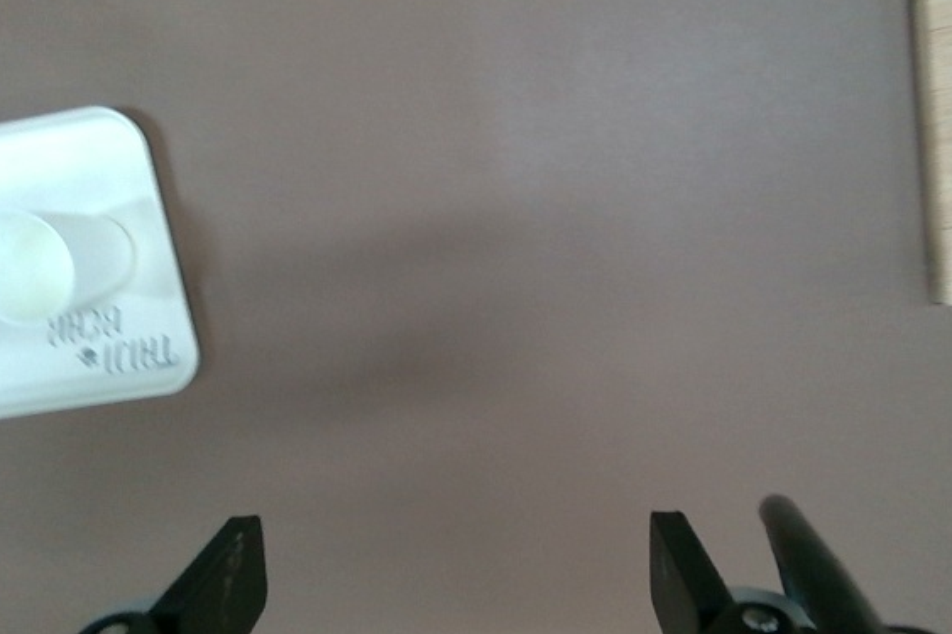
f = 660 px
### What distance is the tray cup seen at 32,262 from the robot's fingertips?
43.4 centimeters.

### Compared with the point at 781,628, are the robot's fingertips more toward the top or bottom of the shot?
Top.

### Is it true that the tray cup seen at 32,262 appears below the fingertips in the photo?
No.

